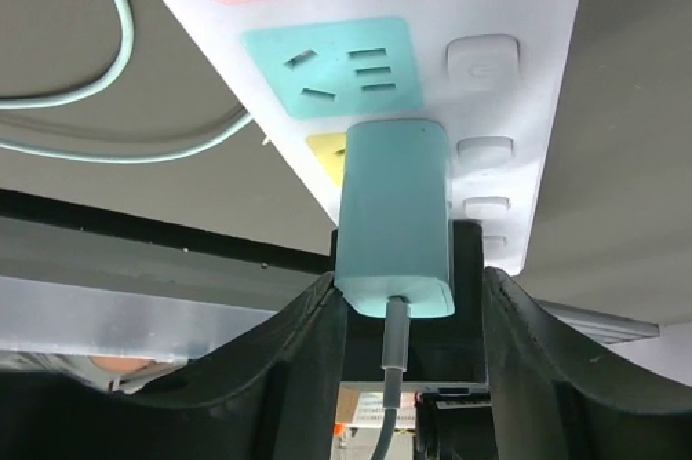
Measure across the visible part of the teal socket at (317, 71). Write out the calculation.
Actual size ≈ 3.4 cm
Opposite edges: (265, 77), (415, 62)
Size in pixels = sqrt((415 - 265)^2 + (77 - 62)^2) = 151 px
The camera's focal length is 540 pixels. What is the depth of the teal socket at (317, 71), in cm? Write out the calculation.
Depth = focal length * actual size / size in pixels = 540 * 3.4 / 151 = 12.2 cm
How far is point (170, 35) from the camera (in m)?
0.150
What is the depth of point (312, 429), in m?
0.106
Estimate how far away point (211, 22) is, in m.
0.104
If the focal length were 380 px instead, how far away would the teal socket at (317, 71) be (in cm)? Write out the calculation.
Depth = focal length * actual size / size in pixels = 380 * 3.4 / 151 = 8.6 cm
